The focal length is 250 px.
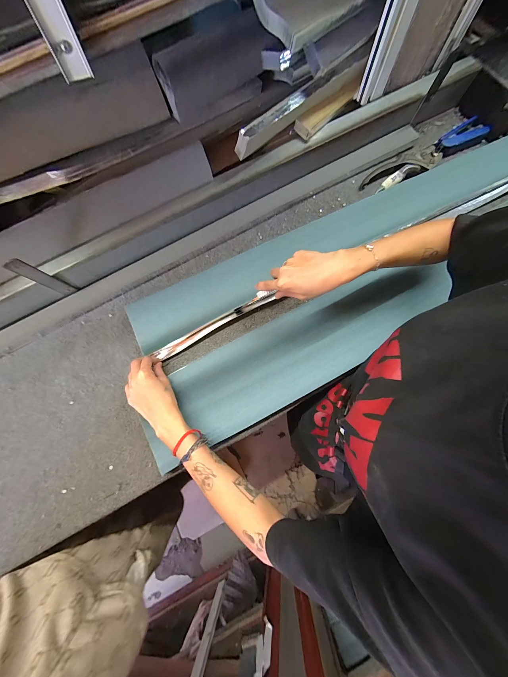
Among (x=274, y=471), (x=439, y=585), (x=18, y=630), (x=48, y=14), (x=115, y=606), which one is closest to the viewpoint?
(x=439, y=585)

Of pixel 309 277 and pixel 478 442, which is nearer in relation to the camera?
pixel 478 442

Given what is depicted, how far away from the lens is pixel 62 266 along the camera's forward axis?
1.452 ft

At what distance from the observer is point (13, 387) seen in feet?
1.574

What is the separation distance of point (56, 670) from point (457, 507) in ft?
1.710

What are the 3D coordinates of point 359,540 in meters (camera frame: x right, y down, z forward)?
(0.105, 0.202, 0.246)

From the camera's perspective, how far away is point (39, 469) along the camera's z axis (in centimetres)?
44.2

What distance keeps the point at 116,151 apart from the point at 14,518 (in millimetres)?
648

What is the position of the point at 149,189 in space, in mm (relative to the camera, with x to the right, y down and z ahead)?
(-191, -272, 448)

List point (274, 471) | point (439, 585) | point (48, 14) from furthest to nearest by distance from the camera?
point (274, 471), point (48, 14), point (439, 585)

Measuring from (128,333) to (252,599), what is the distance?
3.224ft

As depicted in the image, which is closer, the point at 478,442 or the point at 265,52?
the point at 478,442

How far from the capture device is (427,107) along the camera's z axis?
535 millimetres

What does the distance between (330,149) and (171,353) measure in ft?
1.713

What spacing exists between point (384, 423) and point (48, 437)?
1.832 ft

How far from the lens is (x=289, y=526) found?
302 mm

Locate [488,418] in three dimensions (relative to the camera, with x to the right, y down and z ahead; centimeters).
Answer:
(16.2, 5.5, 17.1)

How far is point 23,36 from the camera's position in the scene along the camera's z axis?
0.867 feet

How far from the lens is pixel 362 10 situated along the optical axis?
38.1 cm

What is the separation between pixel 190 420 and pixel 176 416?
0.045m

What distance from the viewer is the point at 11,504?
1.414ft

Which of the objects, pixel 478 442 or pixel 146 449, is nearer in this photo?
pixel 478 442

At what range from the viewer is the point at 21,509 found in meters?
0.428
